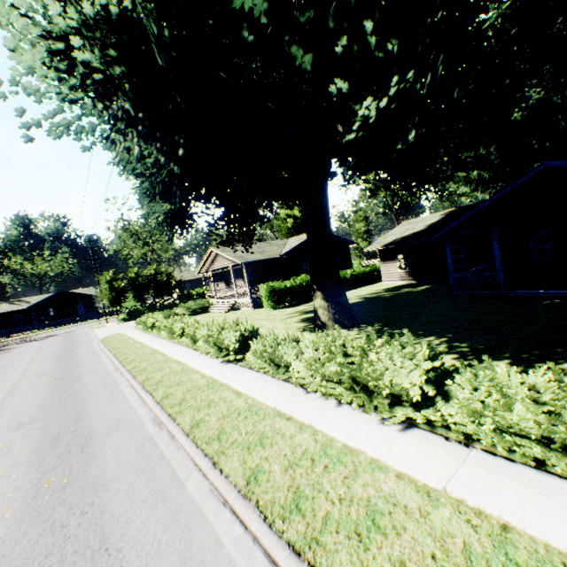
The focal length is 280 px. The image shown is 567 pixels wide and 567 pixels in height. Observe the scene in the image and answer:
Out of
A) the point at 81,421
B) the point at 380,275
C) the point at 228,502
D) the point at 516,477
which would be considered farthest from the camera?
the point at 380,275

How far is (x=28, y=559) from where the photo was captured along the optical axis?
411 centimetres

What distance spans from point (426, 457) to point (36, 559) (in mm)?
5982

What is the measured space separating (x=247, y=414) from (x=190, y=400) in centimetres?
236

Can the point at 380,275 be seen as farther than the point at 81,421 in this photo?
Yes

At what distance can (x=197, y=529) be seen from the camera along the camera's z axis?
412 cm

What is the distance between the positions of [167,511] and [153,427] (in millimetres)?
3256

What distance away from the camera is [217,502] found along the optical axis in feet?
14.9

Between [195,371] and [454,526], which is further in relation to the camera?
[195,371]

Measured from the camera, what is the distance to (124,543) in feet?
13.4

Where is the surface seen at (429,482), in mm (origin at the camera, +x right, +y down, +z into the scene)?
(2088, 2850, 4062)

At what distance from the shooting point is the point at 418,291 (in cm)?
2042

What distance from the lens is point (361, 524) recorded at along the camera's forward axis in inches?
142

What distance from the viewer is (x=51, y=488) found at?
5629 mm

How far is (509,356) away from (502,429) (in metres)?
4.24

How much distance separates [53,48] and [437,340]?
47.8ft

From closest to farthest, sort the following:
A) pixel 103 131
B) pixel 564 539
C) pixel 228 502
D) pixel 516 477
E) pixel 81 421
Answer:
pixel 564 539 < pixel 516 477 < pixel 228 502 < pixel 81 421 < pixel 103 131

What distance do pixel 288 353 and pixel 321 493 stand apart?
4877 mm

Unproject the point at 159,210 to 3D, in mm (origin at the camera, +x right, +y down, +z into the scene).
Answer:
(-6229, -3658, 14188)

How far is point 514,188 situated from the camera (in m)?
13.4

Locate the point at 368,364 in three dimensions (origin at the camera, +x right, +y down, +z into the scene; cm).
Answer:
(190, 180, 629)

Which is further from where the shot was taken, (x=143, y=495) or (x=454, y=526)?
(x=143, y=495)

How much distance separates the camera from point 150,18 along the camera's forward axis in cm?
645
